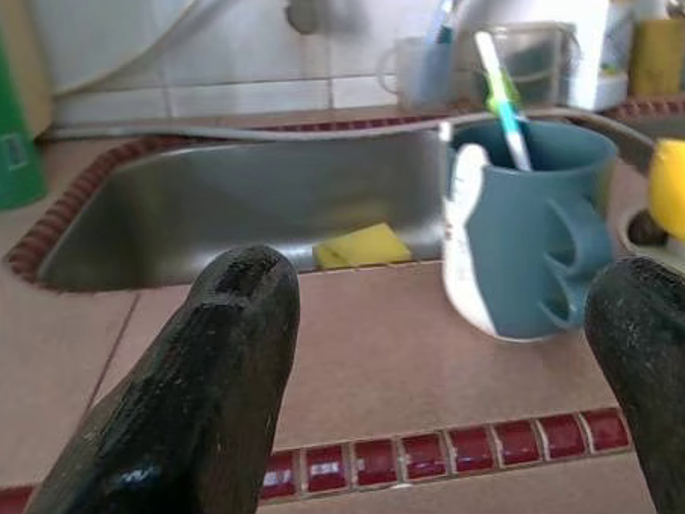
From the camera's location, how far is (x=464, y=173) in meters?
0.274

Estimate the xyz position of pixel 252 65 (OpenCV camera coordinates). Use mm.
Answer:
(-105, -223, 714)

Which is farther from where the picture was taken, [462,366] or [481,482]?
[462,366]

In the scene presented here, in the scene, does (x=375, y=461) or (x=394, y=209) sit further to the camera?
(x=394, y=209)

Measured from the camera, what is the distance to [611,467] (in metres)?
0.252

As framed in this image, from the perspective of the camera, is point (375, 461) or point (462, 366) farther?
point (462, 366)

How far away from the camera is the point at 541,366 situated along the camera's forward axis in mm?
288

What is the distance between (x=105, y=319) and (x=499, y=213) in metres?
0.223

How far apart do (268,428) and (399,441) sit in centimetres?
17.5

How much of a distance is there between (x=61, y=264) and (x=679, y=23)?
725 millimetres

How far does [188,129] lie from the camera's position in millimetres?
663

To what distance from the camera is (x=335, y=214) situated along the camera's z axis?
2.336 feet

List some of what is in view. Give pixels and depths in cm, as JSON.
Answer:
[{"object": "yellow sponge", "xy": [359, 246], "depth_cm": 68.7}]

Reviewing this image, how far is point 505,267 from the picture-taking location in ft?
0.898

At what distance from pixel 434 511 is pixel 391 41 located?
588 millimetres

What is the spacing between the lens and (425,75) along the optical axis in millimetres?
673

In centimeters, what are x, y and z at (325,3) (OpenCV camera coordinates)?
(-2.0, -28.9, 69.0)

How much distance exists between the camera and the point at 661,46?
2.331ft
